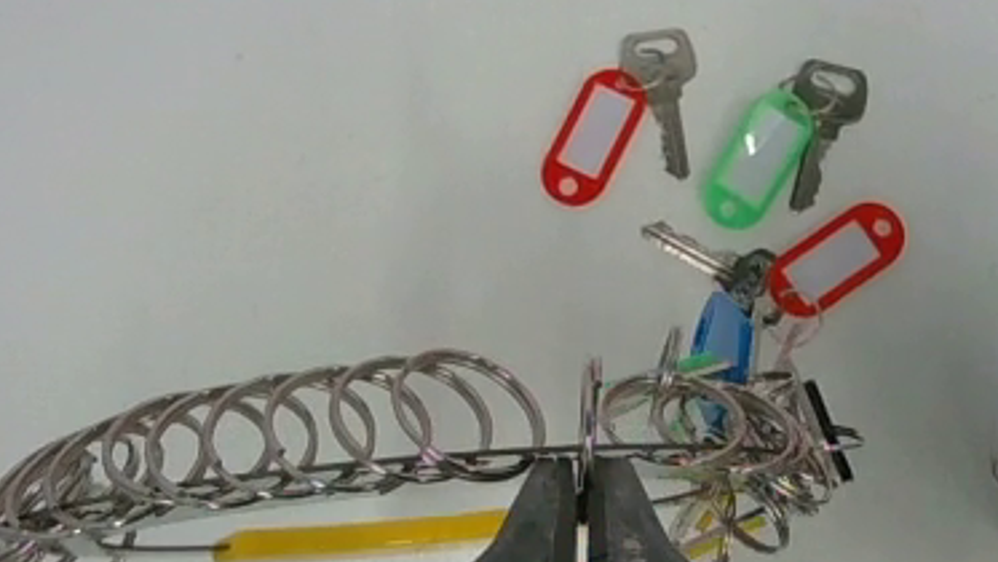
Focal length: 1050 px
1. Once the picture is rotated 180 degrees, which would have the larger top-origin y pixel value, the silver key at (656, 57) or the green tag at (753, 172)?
the silver key
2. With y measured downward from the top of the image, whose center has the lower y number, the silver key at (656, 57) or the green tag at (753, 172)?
the silver key
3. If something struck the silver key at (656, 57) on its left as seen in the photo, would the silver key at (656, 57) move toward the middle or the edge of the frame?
the edge
